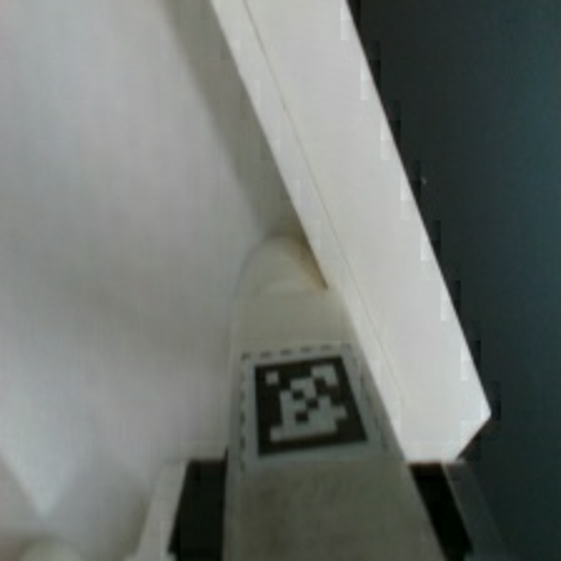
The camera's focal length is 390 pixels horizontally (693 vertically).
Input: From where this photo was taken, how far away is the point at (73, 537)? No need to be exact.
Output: approx. 16 cm
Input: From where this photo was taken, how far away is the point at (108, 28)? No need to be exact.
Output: approx. 12 cm
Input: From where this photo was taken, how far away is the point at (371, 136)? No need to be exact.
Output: approx. 11 cm
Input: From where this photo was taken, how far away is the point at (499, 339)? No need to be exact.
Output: approx. 15 cm
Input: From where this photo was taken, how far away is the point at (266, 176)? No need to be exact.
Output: approx. 13 cm
